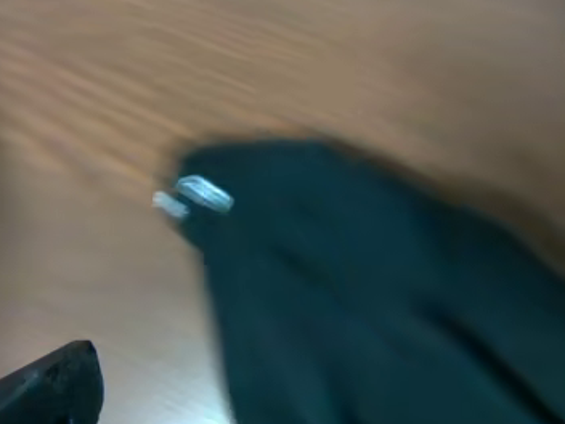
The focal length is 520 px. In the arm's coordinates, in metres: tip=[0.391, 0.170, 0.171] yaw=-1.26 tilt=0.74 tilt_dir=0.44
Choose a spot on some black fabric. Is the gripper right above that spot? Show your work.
Black fabric: pixel (419, 354)
Where the gripper would land: (394, 365)
Error right in the image ≈ 0.014 m
Error up in the image ≈ 0.006 m
Image right, in the arm's axes = (cos(yaw), sin(yaw)) = (cos(-1.26), sin(-1.26)) = (0.306, -0.952)
Image up, in the arm's axes = (-sin(yaw), cos(yaw)) = (0.952, 0.306)
Move = error right × image right + error up × image up = 0.014 × (0.306, -0.952) + 0.006 × (0.952, 0.306) = (0.010, -0.011) m
New position = tip + move = (0.391, 0.170) + (0.010, -0.011) = (0.401, 0.159) m
Distance to move = √(0.010² + (-0.011)²) = 0.015 m
Lined up (within 0.02 m)? 0.015 < 0.02, so yes
